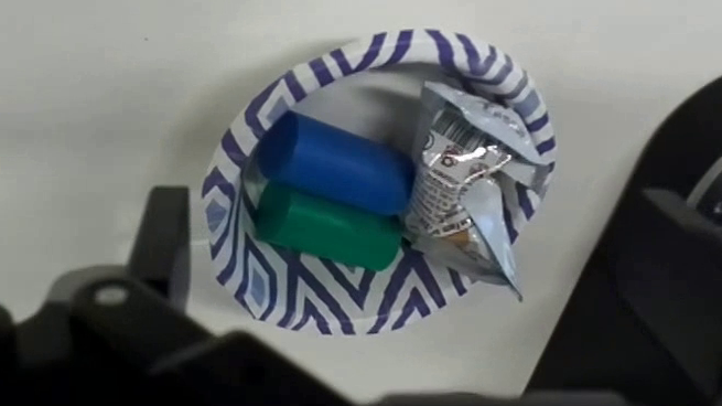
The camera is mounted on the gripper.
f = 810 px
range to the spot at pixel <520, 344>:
19.0 in.
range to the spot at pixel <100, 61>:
11.6 in.
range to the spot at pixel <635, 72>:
15.1 in.
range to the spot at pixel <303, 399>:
3.5 in.
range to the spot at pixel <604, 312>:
17.6 in.
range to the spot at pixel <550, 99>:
14.9 in.
